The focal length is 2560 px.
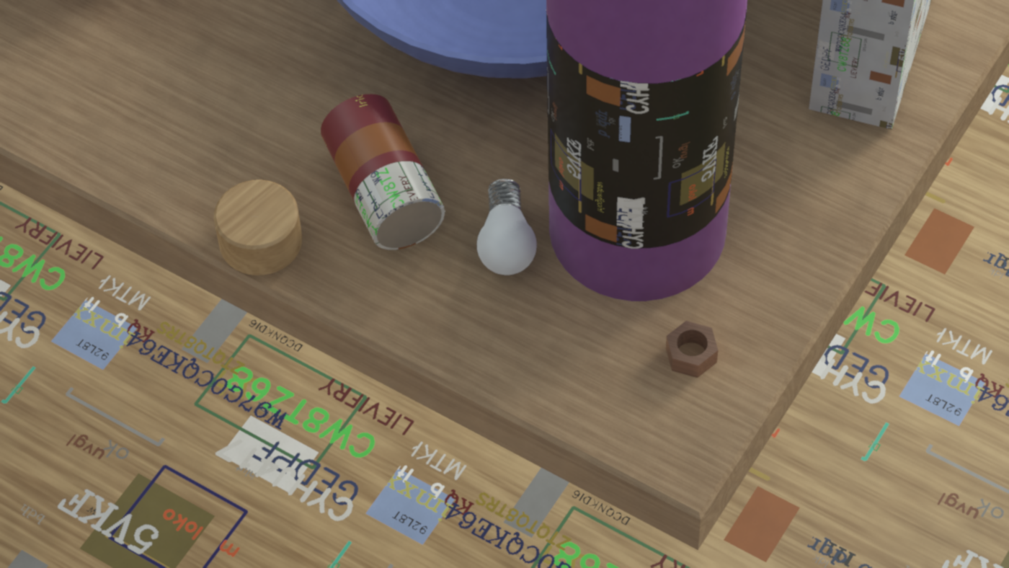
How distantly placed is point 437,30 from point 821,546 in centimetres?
68.1

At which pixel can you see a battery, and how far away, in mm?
(382, 171), 1076 mm

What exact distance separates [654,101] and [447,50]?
0.155m

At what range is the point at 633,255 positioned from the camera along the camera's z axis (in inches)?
41.25

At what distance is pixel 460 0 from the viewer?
1162 mm

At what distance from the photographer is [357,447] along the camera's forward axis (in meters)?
1.765

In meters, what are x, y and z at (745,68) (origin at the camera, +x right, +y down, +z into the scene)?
(0.108, -0.096, 1.143)

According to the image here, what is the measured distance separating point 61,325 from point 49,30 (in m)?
0.686

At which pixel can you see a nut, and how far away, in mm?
[695, 336], 1060 mm

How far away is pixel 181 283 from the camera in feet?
6.043

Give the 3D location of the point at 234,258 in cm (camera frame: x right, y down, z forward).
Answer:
(-11.4, -1.1, 108.1)

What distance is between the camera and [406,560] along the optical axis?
1717 millimetres

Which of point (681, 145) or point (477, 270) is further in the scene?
point (477, 270)

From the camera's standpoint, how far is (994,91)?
1920 mm

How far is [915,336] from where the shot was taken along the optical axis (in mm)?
1804

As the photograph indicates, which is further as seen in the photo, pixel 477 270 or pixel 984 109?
pixel 984 109

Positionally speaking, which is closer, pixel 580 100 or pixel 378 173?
pixel 580 100

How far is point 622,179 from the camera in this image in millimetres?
1004

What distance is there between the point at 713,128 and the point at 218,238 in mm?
227
